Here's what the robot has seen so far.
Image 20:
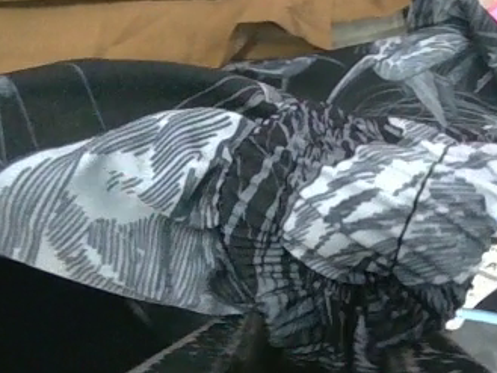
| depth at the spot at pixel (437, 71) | 0.45m |
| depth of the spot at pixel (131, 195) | 0.13m |
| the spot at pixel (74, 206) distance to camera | 0.13m |
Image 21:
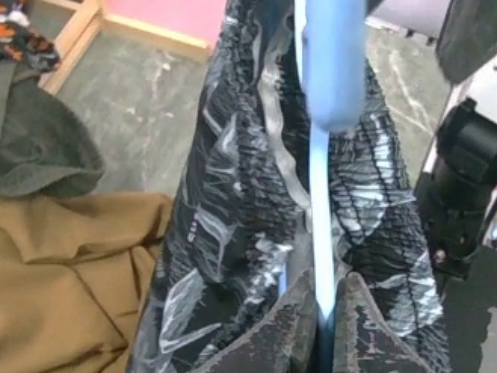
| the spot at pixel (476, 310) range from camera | 0.61m |
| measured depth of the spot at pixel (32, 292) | 0.58m |
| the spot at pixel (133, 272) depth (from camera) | 0.61m |
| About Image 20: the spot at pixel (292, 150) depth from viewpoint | 0.12m |
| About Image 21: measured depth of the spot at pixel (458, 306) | 0.61m |
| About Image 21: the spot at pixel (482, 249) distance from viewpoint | 0.65m |
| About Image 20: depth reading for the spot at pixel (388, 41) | 0.46m |
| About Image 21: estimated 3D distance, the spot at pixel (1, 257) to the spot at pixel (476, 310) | 0.43m |
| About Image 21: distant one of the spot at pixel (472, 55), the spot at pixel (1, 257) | the spot at pixel (1, 257) |
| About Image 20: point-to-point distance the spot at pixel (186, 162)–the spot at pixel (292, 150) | 0.02m |
